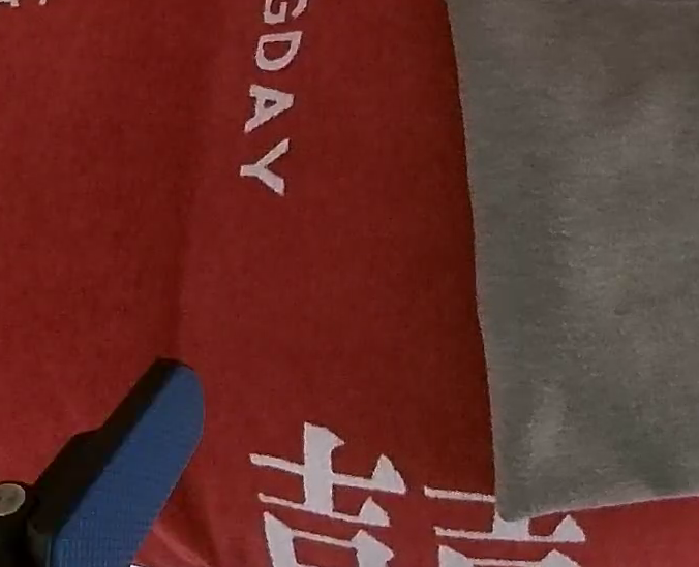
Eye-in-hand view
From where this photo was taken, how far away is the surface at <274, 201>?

356 mm

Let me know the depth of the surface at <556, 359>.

273 mm

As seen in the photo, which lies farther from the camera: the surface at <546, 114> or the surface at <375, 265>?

The surface at <375, 265>

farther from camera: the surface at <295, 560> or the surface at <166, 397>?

The surface at <295, 560>

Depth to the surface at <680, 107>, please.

262 mm

